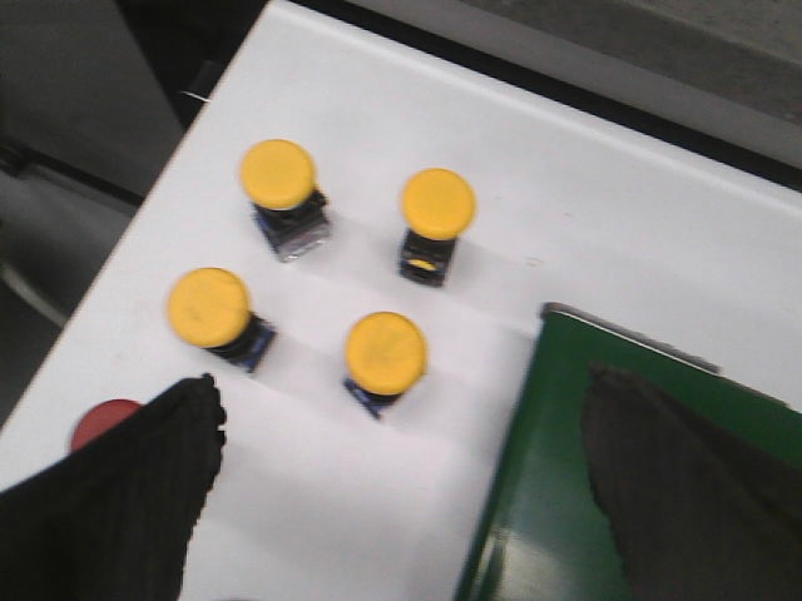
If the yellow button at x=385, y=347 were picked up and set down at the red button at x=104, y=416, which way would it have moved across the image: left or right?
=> left
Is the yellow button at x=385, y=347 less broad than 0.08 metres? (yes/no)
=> yes
